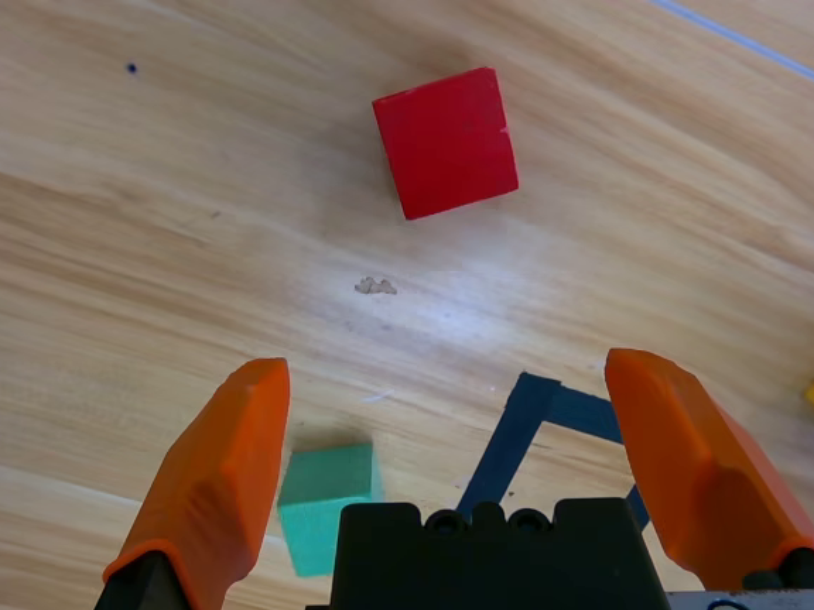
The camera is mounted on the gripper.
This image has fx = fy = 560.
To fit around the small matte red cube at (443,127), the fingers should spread 39mm.
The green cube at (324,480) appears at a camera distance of 244mm.
